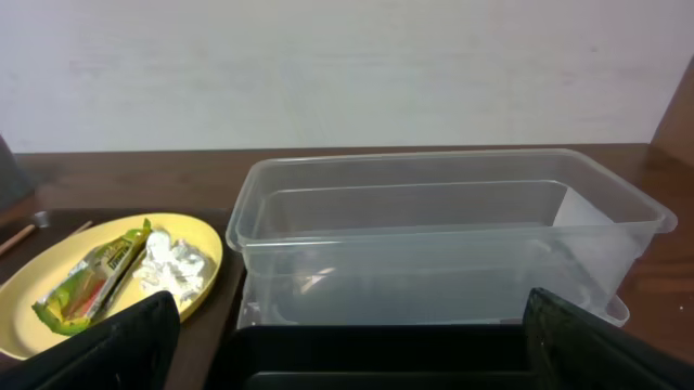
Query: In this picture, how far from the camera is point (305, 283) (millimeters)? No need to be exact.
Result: 262 mm
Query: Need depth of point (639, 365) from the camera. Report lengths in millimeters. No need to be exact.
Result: 59 mm
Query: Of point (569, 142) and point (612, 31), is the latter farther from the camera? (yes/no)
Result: no
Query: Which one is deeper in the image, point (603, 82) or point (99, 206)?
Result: point (603, 82)
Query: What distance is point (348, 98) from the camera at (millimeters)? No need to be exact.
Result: 579 mm
